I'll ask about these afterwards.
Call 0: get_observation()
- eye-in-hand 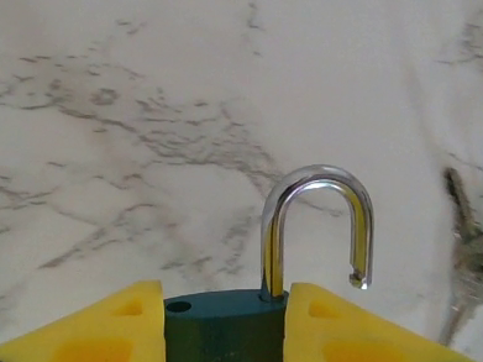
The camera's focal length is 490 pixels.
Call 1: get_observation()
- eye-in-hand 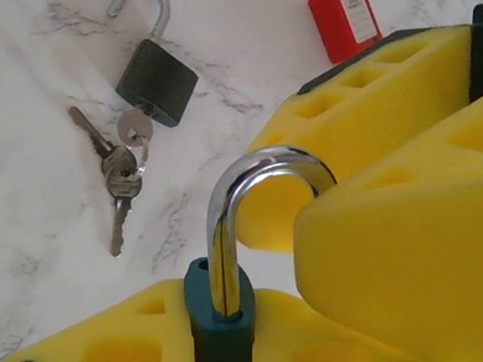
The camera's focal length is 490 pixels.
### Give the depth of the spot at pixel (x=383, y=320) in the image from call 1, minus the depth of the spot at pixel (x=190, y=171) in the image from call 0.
-5.6 centimetres.

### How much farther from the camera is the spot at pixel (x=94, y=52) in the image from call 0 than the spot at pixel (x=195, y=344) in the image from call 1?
3.2 centimetres.

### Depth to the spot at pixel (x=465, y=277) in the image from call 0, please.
15.7 centimetres.

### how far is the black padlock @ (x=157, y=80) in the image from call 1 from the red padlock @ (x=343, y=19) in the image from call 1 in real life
14.7 centimetres.

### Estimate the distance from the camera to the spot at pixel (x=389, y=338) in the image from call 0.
7.4 centimetres.

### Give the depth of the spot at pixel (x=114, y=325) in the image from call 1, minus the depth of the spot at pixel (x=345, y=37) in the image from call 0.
-5.6 centimetres.

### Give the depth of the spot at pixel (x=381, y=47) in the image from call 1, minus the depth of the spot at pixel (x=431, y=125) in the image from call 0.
-3.2 centimetres.

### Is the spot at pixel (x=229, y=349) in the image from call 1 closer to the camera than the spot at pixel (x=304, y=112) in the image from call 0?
Yes.

